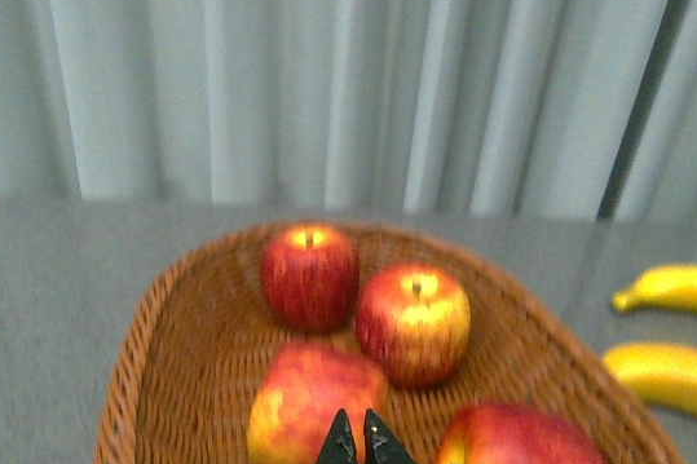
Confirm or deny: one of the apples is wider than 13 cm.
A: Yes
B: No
B

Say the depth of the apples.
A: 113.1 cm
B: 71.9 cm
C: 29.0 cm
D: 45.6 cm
C

